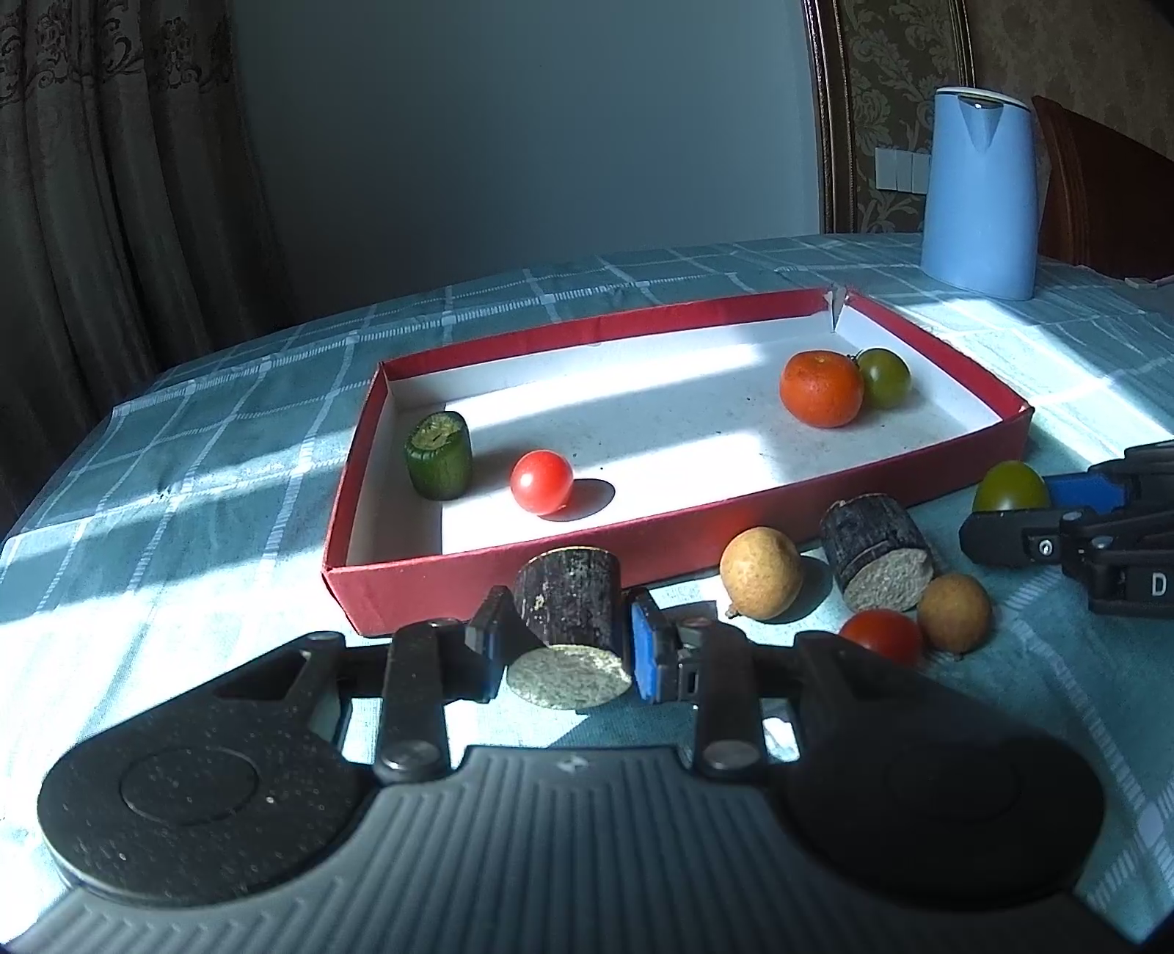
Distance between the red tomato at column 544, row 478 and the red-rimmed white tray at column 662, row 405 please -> 10.8 cm.
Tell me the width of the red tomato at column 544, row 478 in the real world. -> 2.5 cm.
